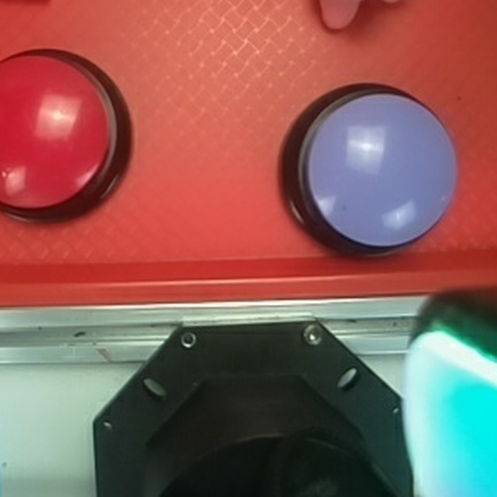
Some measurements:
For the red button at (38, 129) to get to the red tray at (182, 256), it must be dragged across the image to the right.
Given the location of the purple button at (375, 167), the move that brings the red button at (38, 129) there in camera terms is 0.155 meters right, 0.017 meters down and 0.002 meters back.
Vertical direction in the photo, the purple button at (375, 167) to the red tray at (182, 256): down.
